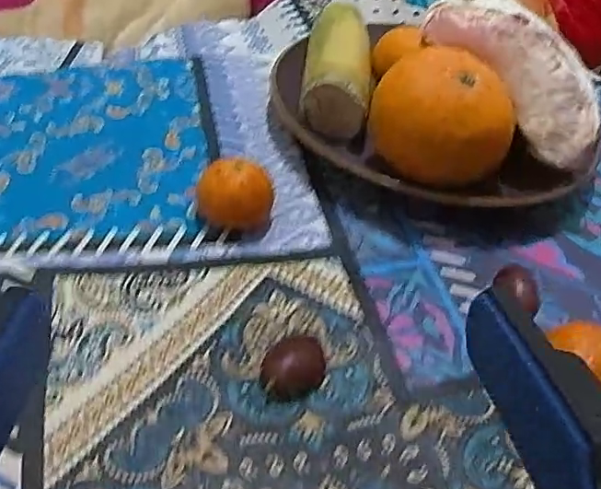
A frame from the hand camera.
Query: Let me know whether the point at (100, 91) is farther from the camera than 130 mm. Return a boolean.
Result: True
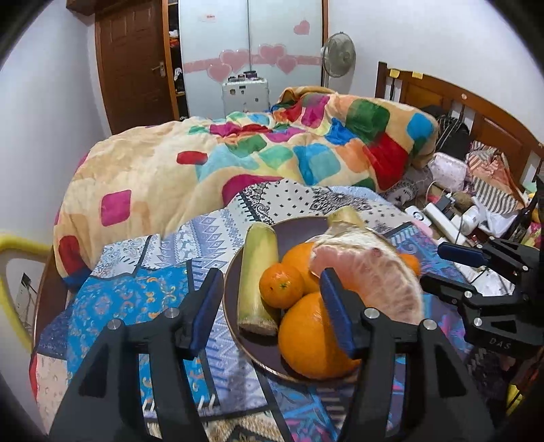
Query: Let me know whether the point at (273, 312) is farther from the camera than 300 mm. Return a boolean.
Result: False
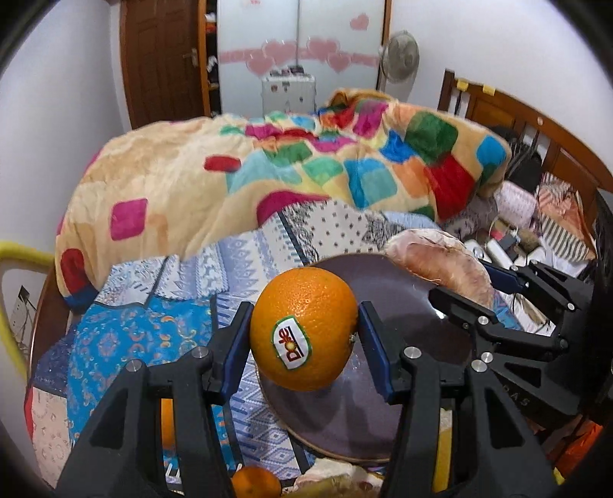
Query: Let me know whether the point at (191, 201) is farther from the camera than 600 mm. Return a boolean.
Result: False
